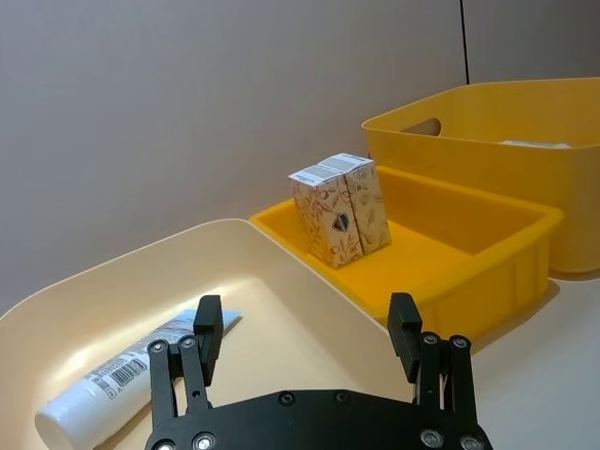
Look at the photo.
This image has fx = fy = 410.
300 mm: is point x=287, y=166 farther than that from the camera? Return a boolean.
True

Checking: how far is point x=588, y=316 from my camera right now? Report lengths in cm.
29.8 cm

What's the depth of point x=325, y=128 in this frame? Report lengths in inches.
20.3 in

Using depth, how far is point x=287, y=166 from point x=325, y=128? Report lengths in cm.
6.9 cm

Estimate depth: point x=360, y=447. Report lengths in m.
0.112 m

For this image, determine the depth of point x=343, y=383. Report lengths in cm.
29.2 cm

